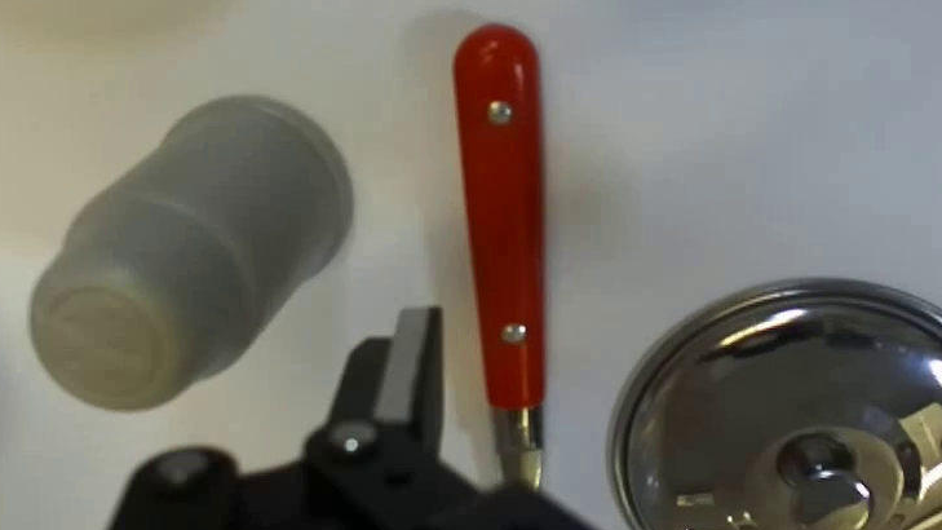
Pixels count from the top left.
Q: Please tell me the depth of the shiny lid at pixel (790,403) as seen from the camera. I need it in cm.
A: 21.6 cm
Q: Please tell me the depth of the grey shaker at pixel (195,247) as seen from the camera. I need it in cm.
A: 16.5 cm
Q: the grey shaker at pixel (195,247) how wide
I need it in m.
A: 0.037 m
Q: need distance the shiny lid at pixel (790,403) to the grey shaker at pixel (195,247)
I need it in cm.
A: 13.4 cm
